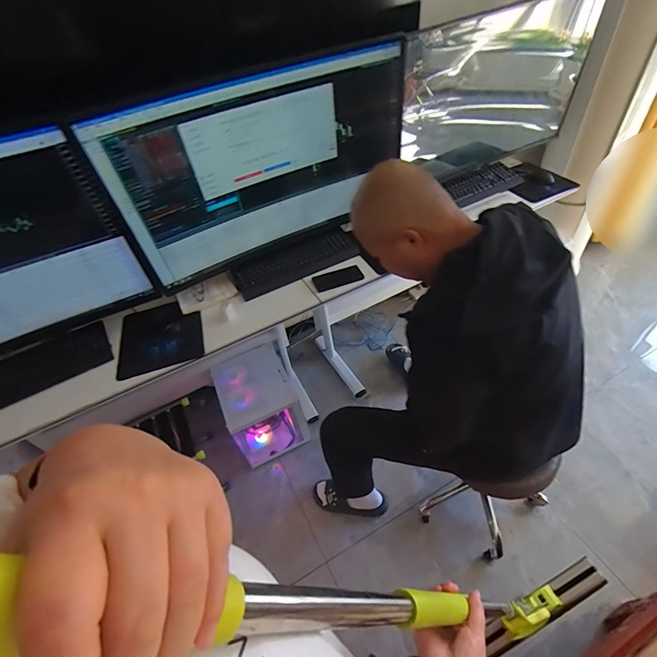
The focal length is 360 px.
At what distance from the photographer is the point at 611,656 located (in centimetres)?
83.2

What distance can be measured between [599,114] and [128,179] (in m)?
1.799

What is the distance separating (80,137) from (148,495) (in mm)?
1013

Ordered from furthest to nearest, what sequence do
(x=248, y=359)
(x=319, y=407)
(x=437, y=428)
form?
1. (x=319, y=407)
2. (x=248, y=359)
3. (x=437, y=428)

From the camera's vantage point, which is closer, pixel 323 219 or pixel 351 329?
pixel 323 219

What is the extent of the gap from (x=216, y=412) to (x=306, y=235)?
1018 millimetres

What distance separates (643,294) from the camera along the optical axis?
219.5cm

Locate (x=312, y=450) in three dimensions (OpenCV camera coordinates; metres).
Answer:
(-0.069, 0.537, 1.595)

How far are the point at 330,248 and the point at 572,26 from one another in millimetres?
1136

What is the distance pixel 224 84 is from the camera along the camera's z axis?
3.030 feet

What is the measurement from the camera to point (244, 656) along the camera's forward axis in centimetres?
20.1

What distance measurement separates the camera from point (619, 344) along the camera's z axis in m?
1.842

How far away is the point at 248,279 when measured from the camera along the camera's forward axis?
4.160 feet

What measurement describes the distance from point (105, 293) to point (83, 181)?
1.116 feet

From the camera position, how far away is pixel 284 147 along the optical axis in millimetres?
1055

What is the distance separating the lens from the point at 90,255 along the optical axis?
1.038 metres

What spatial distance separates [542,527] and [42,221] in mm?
1888

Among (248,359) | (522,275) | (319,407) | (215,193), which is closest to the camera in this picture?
(522,275)

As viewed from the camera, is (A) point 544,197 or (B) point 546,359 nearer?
(B) point 546,359

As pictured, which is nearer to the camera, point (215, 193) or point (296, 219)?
point (215, 193)

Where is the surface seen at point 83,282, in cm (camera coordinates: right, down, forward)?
(-73.2, -13.8, 108.5)

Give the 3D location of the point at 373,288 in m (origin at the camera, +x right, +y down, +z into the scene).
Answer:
(0.219, -0.196, 1.776)

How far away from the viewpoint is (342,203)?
1.285 m
